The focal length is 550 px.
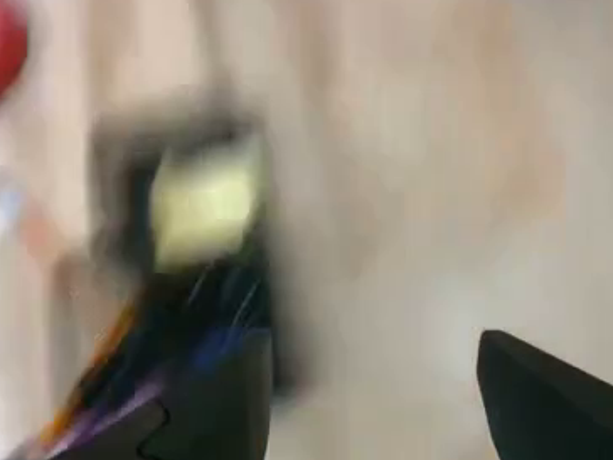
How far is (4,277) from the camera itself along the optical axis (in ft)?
1.378

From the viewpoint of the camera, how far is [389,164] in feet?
1.219

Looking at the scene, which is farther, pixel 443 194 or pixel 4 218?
pixel 4 218

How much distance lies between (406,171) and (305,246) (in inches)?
3.35

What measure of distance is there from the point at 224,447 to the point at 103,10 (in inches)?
18.21

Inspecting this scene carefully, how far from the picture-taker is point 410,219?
35.9cm

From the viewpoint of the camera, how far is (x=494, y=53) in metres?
0.373

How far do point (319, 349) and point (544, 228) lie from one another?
16.3 centimetres

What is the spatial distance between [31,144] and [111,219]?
4.04 inches

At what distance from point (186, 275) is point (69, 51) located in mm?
220

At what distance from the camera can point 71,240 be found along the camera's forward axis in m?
0.415

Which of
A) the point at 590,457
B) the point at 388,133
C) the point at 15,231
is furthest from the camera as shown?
the point at 15,231

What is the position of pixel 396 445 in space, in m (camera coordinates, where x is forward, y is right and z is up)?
(0.327, 0.056, -0.133)

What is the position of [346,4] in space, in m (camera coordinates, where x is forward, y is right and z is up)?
(0.408, 0.030, 0.165)

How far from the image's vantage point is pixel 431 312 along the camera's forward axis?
341 mm

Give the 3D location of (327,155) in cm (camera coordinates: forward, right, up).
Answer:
(38.4, 1.5, 5.1)

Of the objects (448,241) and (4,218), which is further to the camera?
(4,218)

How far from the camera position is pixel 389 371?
33.9cm

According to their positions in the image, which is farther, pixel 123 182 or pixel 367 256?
pixel 123 182

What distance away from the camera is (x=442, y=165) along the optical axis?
363 millimetres

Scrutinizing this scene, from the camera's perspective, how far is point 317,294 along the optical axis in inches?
14.24

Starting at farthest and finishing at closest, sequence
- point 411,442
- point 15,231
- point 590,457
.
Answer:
point 15,231, point 411,442, point 590,457

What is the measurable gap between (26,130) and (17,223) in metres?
0.077
